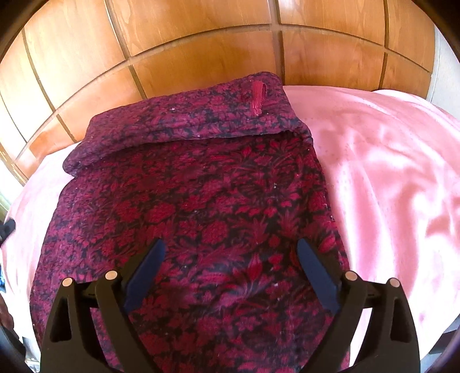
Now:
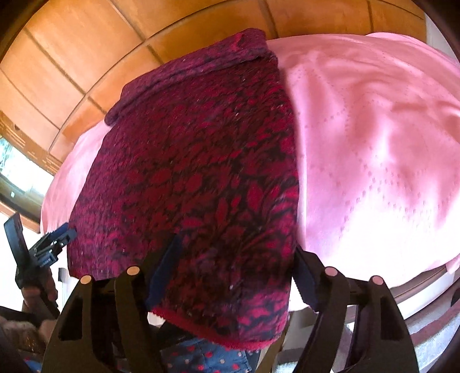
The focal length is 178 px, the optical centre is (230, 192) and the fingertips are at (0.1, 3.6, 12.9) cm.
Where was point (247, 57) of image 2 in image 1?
[272, 129]
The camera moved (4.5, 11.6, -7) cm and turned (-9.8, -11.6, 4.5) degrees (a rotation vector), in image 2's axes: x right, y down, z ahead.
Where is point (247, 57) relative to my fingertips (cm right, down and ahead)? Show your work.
Same point in image 1: (272, 129)
Lens distortion: large, but it mostly cancels out here
Corrected for the turn = (272, 129) rotated by (9.8, 11.6, -4.5) degrees = (311, 80)
Parallax in x = 311 - 247 = 64 px
Pixels from centre = 311 - 230 = 81 px
Depth = (focal length · move right - pixels from centre · move ahead) / parallax = (178 · 4.5 - 81 · (-7)) / 64 = (801 - (-567)) / 64 = 1368 / 64 = 21.4 cm
Right of the camera ≈ 2.7 cm
Down from the camera ≈ -20.9 cm
From the fingertips = (right, down, depth) - fingertips = (2.7, -20.9, 21.4) - (0.1, 3.6, 12.9) = (2.6, -24.5, 8.5) cm
Between the fingers? no
